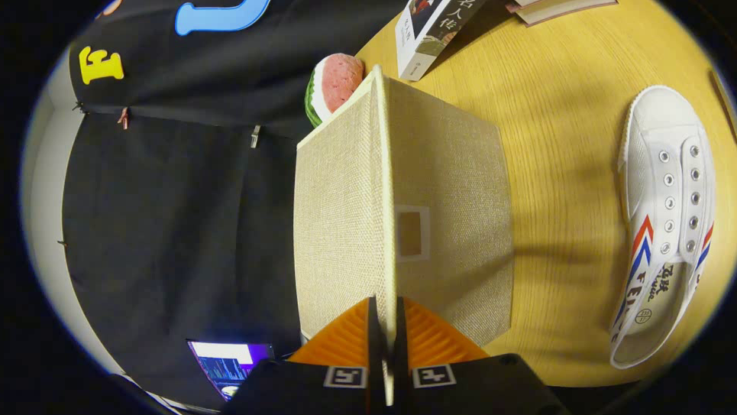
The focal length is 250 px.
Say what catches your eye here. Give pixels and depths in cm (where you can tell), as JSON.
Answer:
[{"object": "wooden table", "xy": [565, 111], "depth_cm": 18.2}, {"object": "watermelon-slice toy", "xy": [336, 85], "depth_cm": 50.7}, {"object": "beige fabric storage box", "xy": [455, 211], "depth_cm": 18.4}, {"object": "lit laptop screen", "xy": [231, 363]}, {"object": "box lid", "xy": [341, 219], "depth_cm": 18.9}, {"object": "upright book", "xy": [439, 13], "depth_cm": 20.9}]

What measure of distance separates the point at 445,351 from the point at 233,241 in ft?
3.540

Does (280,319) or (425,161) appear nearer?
(425,161)

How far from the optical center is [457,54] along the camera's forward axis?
0.306 m

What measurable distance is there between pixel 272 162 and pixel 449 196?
1.087 m

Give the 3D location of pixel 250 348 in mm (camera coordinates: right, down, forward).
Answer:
(-444, 592, 708)

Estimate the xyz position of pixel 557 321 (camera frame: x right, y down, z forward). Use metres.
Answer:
(0.195, 0.143, 0.182)

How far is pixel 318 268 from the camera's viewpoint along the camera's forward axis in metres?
0.225

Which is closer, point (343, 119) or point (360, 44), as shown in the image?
point (343, 119)

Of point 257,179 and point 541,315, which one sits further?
point 257,179

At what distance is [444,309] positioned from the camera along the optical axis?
0.545 feet

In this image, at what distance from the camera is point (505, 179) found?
243 mm

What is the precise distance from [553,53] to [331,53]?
0.720 m

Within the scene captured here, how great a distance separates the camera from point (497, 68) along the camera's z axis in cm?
25.0

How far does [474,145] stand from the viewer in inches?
8.45

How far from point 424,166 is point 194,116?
1.289m

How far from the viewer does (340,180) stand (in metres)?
0.194

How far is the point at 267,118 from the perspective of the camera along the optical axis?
1.040 meters
